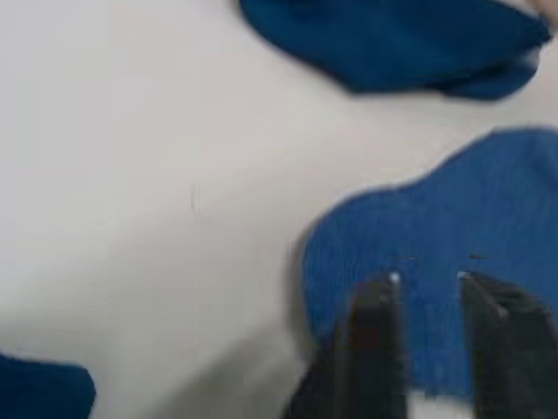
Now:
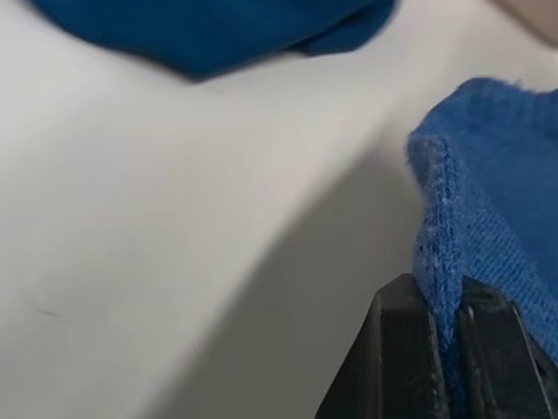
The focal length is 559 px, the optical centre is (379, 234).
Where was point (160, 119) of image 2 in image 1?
[319, 113]
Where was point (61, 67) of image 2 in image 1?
[254, 60]
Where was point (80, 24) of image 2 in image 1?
[274, 34]
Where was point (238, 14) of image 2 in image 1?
[398, 50]
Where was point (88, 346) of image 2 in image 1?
[229, 254]
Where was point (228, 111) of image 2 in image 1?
[374, 121]
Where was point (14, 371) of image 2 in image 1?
[172, 255]
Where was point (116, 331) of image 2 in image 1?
[253, 251]
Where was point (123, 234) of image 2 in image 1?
[274, 184]
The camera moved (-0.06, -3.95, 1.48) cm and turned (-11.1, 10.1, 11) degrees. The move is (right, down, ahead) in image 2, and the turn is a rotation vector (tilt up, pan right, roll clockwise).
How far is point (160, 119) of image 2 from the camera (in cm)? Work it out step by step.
Same point in image 1: (319, 113)
Lens distortion: small
With the camera's turn undone = (319, 113) rotated by (11.1, -10.1, -11) degrees = (174, 12)
Parallax in y = 12 - 119 = -107 px
Pixels from centre = 12 - 234 = -222 px
Depth = (focal length * move down - pixels from centre * move ahead) / parallax = (559 * (-3.95) - (-222) * 1.48) / (-107) = (-2208.05 - (-328.56)) / (-107) = -1879.49 / (-107) = 17.6 cm
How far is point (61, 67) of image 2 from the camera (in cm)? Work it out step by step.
Same point in image 1: (254, 60)
Lens distortion: small
With the camera's turn undone = (254, 60) rotated by (11.1, -10.1, -11) degrees = (82, -42)
Parallax in y = -42 - 67 = -109 px
Pixels from centre = -42 - 234 = -276 px
Depth = (focal length * move down - pixels from centre * move ahead) / parallax = (559 * (-3.95) - (-276) * 1.48) / (-109) = (-2208.05 - (-408.48)) / (-109) = -1799.57 / (-109) = 16.5 cm
